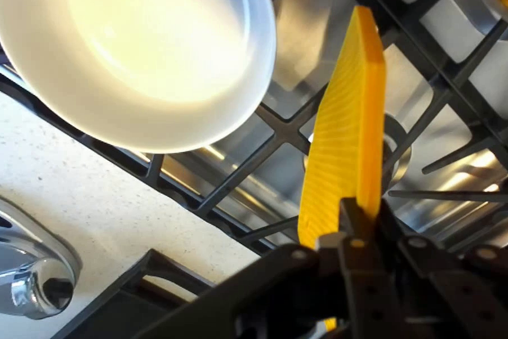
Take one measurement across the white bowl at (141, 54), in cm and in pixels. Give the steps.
Actual size ≈ 17.2 cm
Opposite edges: (14, 65), (272, 65)
Size in pixels = 272 − 14 = 258 px
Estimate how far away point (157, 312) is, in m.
0.58
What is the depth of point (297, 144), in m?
0.39
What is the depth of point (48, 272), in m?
0.46
